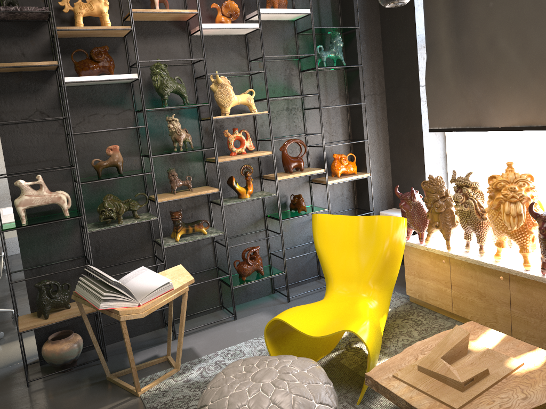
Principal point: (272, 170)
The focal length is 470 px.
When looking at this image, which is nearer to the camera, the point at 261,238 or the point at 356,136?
the point at 261,238

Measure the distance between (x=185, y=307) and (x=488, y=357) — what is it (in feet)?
5.85

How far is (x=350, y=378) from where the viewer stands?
279 cm

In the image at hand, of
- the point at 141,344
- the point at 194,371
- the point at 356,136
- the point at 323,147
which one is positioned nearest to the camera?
the point at 194,371

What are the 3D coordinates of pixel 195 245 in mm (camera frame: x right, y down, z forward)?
(-630, 613, 3858)

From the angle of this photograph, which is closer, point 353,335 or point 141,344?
point 353,335

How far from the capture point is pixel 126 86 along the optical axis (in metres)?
3.52

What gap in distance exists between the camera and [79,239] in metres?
3.43

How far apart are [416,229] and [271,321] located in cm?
138

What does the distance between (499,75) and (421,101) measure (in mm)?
801

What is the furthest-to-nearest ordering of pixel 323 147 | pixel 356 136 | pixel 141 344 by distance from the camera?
pixel 356 136, pixel 323 147, pixel 141 344

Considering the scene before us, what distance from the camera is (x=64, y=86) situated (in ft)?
10.1

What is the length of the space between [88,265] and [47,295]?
1.48 ft

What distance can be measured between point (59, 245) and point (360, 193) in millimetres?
2678

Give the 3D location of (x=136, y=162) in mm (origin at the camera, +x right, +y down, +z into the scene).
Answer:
(-1040, -58, 3588)

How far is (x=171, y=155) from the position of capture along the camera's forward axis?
3.72 metres

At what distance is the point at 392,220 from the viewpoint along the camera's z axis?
2980 mm

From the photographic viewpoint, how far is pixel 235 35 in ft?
12.9

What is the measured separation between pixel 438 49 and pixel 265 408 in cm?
306

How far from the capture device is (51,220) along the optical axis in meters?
3.09

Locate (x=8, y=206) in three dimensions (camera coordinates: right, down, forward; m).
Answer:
(-1.83, 0.25, 3.25)

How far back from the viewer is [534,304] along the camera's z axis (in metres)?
2.78

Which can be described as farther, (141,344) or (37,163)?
(141,344)
